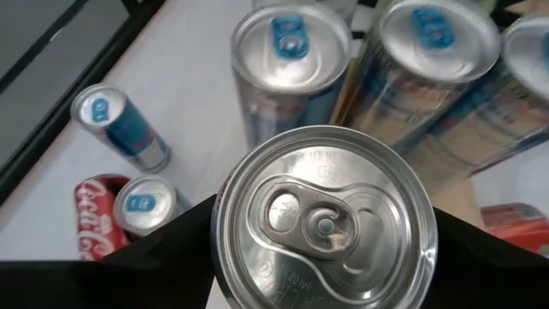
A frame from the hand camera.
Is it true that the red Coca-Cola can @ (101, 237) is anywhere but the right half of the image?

yes

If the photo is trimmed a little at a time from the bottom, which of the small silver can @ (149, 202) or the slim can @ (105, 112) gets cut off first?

the small silver can

